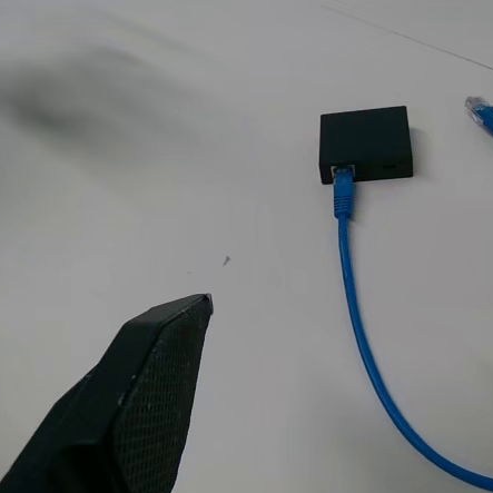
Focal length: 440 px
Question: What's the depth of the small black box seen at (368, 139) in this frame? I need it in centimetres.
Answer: 25.4 cm

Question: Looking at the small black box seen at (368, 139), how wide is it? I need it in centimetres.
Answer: 5.1 cm

